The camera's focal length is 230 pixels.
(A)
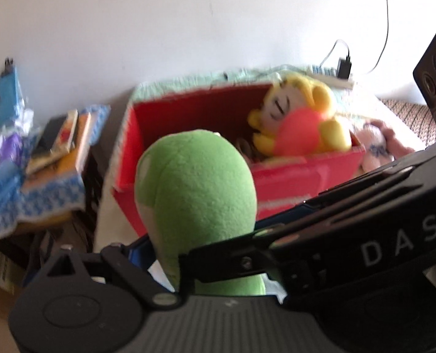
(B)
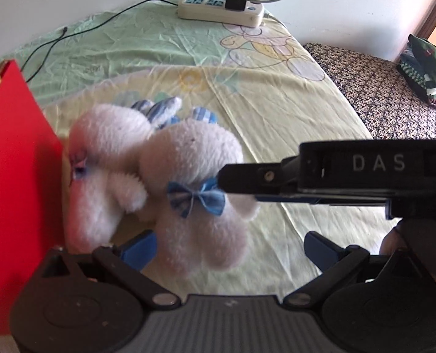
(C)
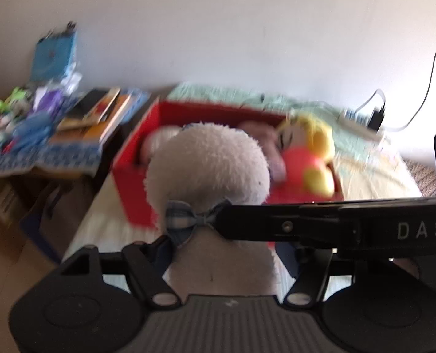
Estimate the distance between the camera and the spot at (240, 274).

0.106 metres

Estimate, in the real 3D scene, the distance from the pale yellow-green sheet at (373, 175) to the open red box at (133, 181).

0.549 metres

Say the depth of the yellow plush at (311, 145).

0.301 metres

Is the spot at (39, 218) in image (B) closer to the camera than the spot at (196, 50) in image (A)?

yes

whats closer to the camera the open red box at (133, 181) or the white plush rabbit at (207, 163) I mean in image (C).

the white plush rabbit

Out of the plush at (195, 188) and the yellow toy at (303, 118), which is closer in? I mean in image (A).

the plush

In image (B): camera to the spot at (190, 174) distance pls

0.153 metres

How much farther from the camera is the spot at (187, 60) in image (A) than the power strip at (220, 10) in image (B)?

0.326 metres

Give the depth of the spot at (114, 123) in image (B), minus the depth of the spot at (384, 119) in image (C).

-0.583 metres

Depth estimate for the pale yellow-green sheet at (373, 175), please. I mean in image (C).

0.491 metres

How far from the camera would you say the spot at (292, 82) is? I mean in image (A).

0.305 metres

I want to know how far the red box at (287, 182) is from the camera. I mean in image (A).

0.249 metres

